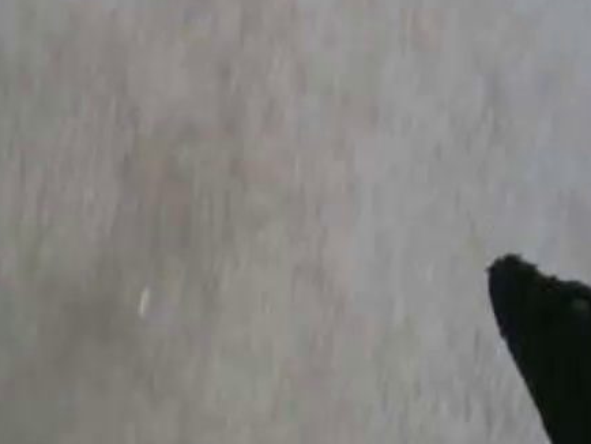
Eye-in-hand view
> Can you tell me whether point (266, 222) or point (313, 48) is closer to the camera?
Point (266, 222), it seems.
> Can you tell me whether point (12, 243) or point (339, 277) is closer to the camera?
Point (12, 243), it seems.
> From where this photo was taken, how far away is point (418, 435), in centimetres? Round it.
Around 27 centimetres.
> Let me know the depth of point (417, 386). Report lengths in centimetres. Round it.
27 centimetres or so.
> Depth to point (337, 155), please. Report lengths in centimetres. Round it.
It's roughly 29 centimetres from the lens.
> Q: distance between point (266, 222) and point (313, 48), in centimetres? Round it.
It comes to 7 centimetres.
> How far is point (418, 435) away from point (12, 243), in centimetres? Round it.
That's roughly 16 centimetres.
